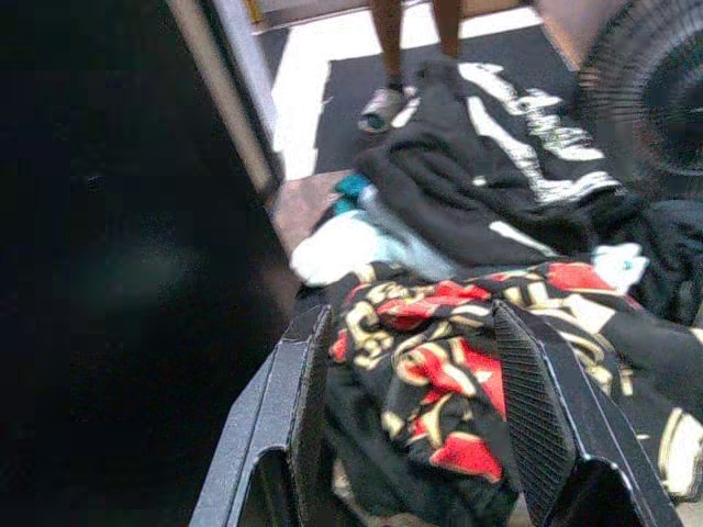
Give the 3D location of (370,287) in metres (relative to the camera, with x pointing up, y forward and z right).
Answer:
(-0.017, 0.327, 0.012)

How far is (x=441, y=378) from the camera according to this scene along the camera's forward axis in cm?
24.2

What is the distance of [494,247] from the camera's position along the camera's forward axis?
0.990ft

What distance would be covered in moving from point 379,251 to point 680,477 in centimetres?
22.4

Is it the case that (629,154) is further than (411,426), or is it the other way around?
(629,154)

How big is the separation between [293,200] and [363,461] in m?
0.939

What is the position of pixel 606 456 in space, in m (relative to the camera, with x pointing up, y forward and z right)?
(-0.028, 0.064, 0.037)

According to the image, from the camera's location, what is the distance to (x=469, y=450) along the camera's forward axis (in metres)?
0.233

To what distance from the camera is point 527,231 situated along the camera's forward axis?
1.006 feet

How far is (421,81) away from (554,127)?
0.433 feet

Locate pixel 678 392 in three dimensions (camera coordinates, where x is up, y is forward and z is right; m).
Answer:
(-0.067, 0.229, 0.168)

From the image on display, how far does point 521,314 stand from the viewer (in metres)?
0.099

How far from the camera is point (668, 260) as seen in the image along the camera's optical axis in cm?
33.0

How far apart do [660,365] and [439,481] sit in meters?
0.135

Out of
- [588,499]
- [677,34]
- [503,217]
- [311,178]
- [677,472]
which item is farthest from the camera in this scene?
[311,178]

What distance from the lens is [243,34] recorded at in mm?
1050

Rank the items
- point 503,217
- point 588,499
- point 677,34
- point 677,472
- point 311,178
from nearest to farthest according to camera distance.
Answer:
point 588,499, point 677,472, point 503,217, point 677,34, point 311,178

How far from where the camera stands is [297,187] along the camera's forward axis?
3.943 feet

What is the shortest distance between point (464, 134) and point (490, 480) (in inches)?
9.41

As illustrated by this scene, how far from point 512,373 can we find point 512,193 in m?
0.245

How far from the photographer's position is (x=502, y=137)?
358 millimetres

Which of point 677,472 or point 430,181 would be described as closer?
point 677,472
